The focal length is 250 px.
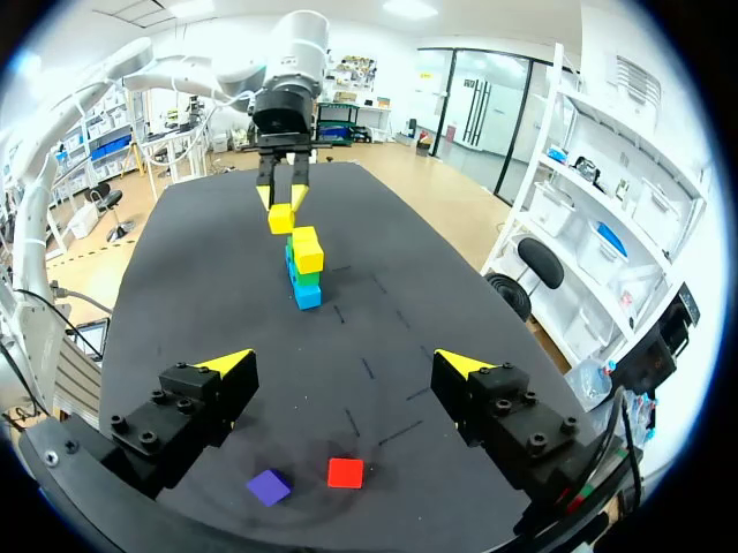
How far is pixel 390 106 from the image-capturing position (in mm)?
3992

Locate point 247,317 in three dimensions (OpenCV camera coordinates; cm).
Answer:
(-14.8, 6.7, 31.1)

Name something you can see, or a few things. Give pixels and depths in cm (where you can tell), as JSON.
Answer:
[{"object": "red cube", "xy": [345, 471], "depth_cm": 16.2}, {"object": "purple cube", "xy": [268, 486]}]

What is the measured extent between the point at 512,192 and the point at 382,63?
334.9 centimetres

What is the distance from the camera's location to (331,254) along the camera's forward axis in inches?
17.03

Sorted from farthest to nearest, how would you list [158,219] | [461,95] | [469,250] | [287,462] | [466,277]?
[461,95]
[469,250]
[158,219]
[466,277]
[287,462]

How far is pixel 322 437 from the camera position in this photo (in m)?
0.210

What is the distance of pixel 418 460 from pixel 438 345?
0.534 feet

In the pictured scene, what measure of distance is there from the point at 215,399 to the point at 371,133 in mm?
4886

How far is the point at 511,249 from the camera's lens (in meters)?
1.369

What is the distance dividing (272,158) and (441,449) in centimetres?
43.3

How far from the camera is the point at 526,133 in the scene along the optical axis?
7.799 ft

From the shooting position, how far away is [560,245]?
3.292 feet

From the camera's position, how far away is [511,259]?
137.6cm

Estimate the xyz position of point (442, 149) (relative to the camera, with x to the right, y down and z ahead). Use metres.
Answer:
(1.660, -2.267, 3.987)

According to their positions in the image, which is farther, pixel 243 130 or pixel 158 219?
pixel 243 130

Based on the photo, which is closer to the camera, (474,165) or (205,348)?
(205,348)

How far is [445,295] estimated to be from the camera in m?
0.389
